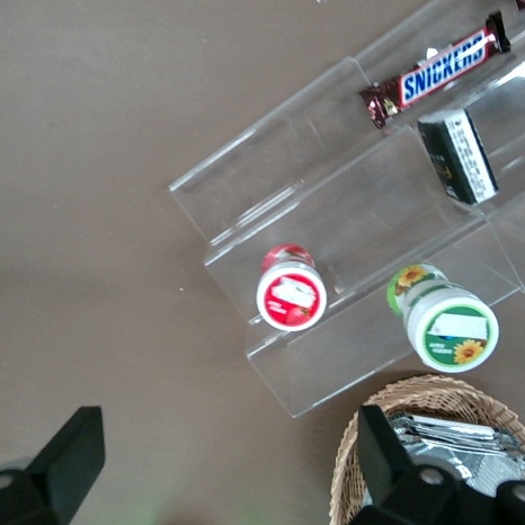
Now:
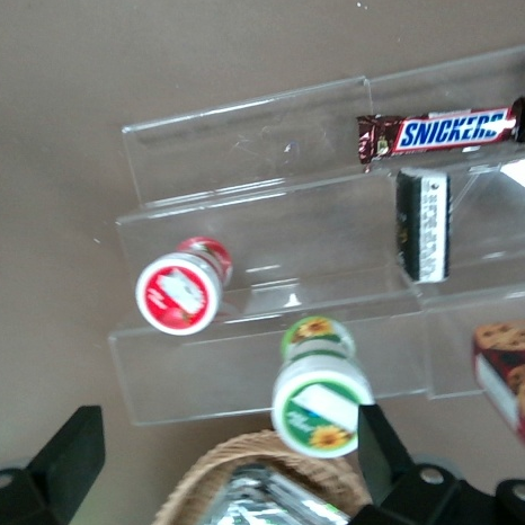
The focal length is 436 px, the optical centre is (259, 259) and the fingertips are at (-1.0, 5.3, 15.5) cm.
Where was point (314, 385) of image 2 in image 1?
[441, 315]
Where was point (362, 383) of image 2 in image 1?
[475, 298]
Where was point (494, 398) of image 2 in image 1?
out of view
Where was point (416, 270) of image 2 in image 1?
[470, 195]
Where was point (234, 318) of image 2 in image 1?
[337, 298]
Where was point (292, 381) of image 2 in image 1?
[422, 319]
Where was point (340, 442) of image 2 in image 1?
[479, 350]
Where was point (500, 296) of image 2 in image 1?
out of view
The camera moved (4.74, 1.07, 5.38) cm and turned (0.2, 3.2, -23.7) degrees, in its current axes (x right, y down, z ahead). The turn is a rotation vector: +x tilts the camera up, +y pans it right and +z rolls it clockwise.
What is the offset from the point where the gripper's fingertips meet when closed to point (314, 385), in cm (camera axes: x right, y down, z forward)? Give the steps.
Match in image 1: (441, 315)
Lens distortion: small
With the camera's turn undone = (441, 315) rotated by (-0.2, -3.2, 23.7) degrees = (377, 378)
Parallax in x = 377 − 314 = 63 px
Pixels from centre = 377 − 259 = 118 px
Depth = (focal length × move right − pixels from centre × move ahead) ÷ parallax = (436 × 4.74 − 118 × 5.38) ÷ 63 = (2066.64 − 634.84) ÷ 63 = 1431.8 ÷ 63 = 22.7 cm
Right of the camera = (x − centre x) × depth ÷ focal length = (314 − 259) × 22.7 ÷ 436 = 2.9 cm
Down from the camera = (y − centre y) × depth ÷ focal length = (385 − 259) × 22.7 ÷ 436 = 6.6 cm
Offset = (right, down, depth) − fingertips = (2.9, 6.6, 22.7) − (-1.0, 5.3, 15.5) = (3.9, 1.3, 7.2) cm
Between the fingers? no
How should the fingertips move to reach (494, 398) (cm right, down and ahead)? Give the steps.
Match in image 1: out of view, so can't triangulate
Estimated depth ≈ 26.7 cm
Right of the camera = (x − centre x) × depth ÷ focal length = (494 − 259) × 26.7 ÷ 436 = 14.4 cm
Down from the camera = (y − centre y) × depth ÷ focal length = (398 − 259) × 26.7 ÷ 436 = 8.5 cm
Offset = (right, down, depth) − fingertips = (14.4, 8.5, 26.7) − (-1.0, 5.3, 15.5) = (15.4, 3.2, 11.2) cm
Between the fingers? no
